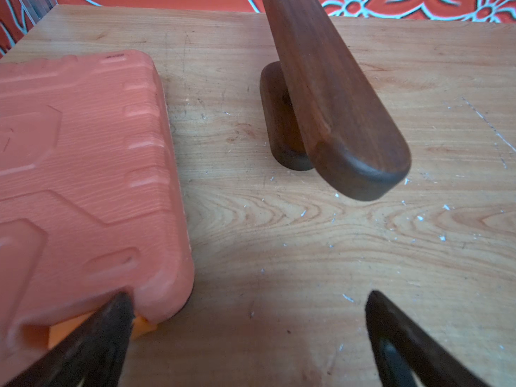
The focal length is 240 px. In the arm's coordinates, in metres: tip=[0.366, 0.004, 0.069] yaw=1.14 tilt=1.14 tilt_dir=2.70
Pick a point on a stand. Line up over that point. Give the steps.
Stand: at (326, 85)
Where the gripper would land: (244, 323)
Gap right in the image ~ 0.040 m
Gap up in the image ~ 0.090 m
Image right, in the arm's axes = (cos(yaw), sin(yaw)) = (cos(1.14), sin(1.14)) = (0.418, 0.909)
Image up, in the arm's axes = (-sin(yaw), cos(yaw)) = (-0.909, 0.418)
Move = gap right * image right + gap up * image up = 0.040 * (0.418, 0.909) + 0.090 * (-0.909, 0.418) = (-0.065, 0.074) m
Goal = tip + move = (0.366, 0.004) + (-0.065, 0.074) = (0.301, 0.078) m
Distance to move = sqrt((-0.065)**2 + 0.074**2) = 0.098 m
Lined up before the move (within 0.02 m)? 0.098 >= 0.02, so no
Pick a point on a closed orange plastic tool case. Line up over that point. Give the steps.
Closed orange plastic tool case: at (33, 184)
Where the gripper would land: (244, 323)
Gap right in the image ~ -0.108 m
Gap up in the image ~ 0.048 m
Image right, in the arm's axes = (cos(yaw), sin(yaw)) = (cos(1.14), sin(1.14)) = (0.418, 0.909)
Image up, in the arm's axes = (-sin(yaw), cos(yaw)) = (-0.909, 0.418)
Move = gap right * image right + gap up * image up = -0.108 * (0.418, 0.909) + 0.048 * (-0.909, 0.418) = (-0.089, -0.078) m
Goal = tip + move = (0.366, 0.004) + (-0.089, -0.078) = (0.277, -0.074) m
Distance to move = sqrt((-0.089)**2 + (-0.078)**2) = 0.118 m
Lined up before the move (within 0.02 m)? 0.118 >= 0.02, so no
